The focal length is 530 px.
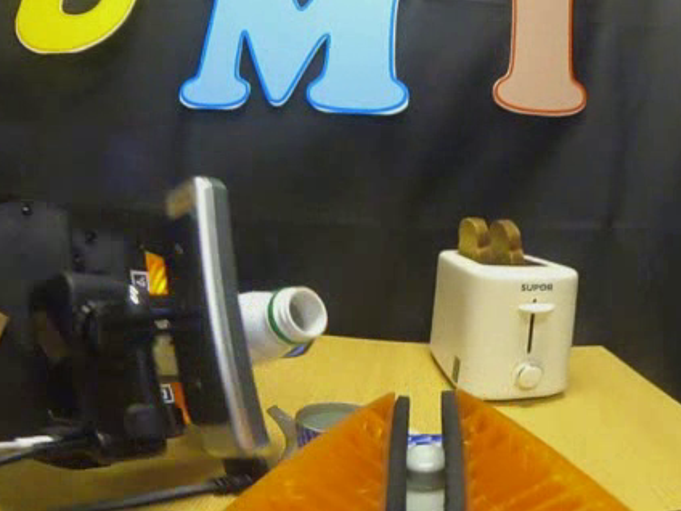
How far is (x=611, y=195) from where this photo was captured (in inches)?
27.81

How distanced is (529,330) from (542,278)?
63 millimetres

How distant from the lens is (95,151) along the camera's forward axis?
78.8cm

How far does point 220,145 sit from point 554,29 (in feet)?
1.867

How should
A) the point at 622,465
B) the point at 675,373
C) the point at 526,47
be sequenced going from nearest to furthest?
the point at 622,465 < the point at 675,373 < the point at 526,47

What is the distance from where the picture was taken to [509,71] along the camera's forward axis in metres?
0.698

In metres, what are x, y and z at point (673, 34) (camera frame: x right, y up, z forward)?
(0.530, 0.387, 0.618)

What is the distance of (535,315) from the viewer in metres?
0.498

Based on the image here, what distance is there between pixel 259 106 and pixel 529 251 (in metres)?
0.485

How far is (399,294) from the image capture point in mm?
775

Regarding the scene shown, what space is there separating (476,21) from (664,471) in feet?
2.371

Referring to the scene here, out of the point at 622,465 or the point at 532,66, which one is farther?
the point at 532,66

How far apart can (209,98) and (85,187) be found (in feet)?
0.925

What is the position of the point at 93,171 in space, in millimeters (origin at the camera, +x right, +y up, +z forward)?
(-426, 145, 795)

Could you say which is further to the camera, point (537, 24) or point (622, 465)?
point (537, 24)

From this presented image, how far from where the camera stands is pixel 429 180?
74.3cm

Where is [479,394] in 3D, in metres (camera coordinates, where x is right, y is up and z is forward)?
(0.144, -0.175, 0.523)

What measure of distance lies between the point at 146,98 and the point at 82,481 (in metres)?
0.671

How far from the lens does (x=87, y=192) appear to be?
0.802 m

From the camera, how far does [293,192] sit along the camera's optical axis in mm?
766

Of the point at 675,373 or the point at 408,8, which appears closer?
the point at 675,373

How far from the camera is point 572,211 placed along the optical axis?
723mm

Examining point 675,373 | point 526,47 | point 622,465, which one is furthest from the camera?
point 526,47
